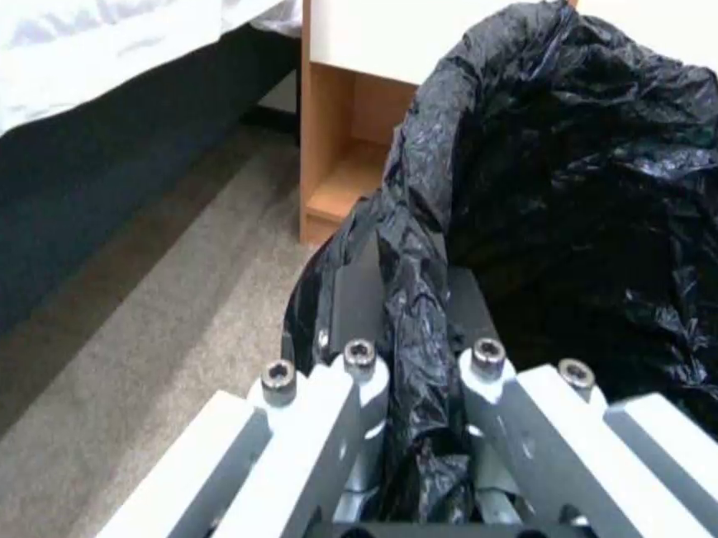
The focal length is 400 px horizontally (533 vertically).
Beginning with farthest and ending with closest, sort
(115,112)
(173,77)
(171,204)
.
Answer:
(171,204)
(173,77)
(115,112)

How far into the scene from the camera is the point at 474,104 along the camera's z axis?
0.141 m

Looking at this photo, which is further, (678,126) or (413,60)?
(413,60)

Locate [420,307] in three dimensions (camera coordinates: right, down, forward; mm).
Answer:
(15, 7, 99)

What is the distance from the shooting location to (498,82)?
0.151m

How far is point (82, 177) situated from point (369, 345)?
423 millimetres

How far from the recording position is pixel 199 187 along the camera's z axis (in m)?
0.924

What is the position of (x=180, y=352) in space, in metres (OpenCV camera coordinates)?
(-0.271, 0.096, 0.613)

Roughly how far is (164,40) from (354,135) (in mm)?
652

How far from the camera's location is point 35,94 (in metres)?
0.295

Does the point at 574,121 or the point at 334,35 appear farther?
the point at 334,35

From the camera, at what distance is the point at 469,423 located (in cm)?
9.4

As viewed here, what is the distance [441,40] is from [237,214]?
0.503 meters

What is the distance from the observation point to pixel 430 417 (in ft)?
0.288

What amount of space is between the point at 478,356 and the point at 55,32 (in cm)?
35.3

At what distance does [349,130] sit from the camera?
0.993 m

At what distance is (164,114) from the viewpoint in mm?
503

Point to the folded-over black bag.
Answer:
(592, 196)
